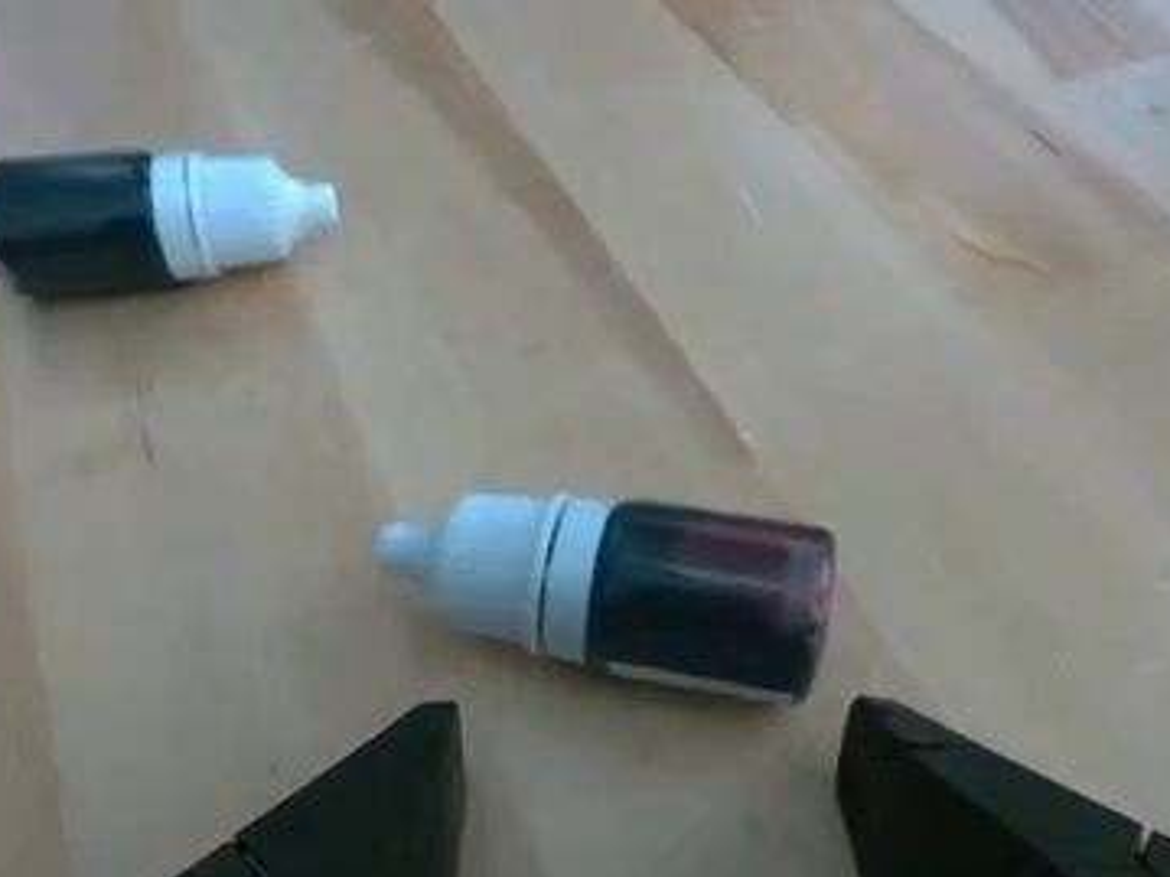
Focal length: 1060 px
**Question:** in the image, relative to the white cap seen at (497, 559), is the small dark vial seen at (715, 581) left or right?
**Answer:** Right

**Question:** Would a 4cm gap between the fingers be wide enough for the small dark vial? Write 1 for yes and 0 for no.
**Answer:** 1

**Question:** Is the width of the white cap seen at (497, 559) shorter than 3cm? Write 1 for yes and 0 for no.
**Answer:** 1

